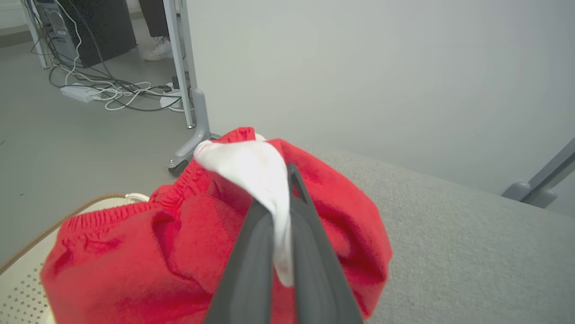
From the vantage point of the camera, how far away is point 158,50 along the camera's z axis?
1334 millimetres

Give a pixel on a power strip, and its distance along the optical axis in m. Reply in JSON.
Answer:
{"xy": [81, 92], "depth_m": 1.021}

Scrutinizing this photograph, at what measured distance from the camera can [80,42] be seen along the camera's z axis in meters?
1.12

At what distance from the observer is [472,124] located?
495 millimetres

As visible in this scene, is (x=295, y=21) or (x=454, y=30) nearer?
(x=454, y=30)

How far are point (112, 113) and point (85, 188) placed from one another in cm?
43.3

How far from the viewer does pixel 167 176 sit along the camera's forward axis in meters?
0.73

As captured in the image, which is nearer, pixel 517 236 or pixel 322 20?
pixel 517 236

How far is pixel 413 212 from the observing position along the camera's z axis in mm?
271

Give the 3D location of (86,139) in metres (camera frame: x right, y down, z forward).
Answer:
(-0.774, -0.066, 0.821)

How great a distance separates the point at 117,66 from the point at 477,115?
168.8cm

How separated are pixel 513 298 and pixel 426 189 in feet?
0.49

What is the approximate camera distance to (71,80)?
112.8 centimetres

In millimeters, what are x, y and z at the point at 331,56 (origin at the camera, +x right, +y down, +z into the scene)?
(104, -237, 516)

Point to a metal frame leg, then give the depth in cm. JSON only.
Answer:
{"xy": [202, 113], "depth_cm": 75.3}

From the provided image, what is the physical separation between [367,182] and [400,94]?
0.31m

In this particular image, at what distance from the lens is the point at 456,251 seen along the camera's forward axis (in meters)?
0.23

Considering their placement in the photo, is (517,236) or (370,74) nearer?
(517,236)

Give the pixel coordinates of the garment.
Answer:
(148, 252)

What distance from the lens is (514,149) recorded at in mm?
491
